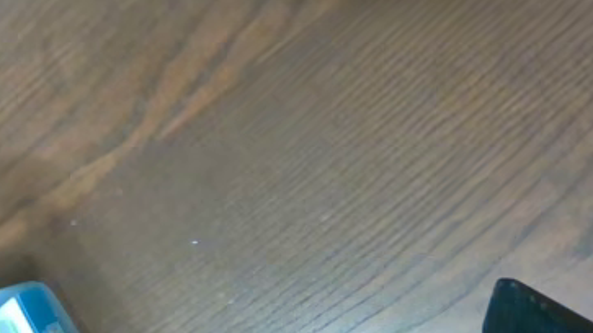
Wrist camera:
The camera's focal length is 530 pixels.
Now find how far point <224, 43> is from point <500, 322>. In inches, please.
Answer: approx. 9.5 in
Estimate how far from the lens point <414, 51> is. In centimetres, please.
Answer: approx. 29.2 cm
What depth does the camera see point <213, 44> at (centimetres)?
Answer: approx. 30.6 cm
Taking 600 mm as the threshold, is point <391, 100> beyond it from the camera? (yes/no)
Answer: no
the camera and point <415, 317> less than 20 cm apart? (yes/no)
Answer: no
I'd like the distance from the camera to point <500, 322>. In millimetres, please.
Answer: approx. 98 mm
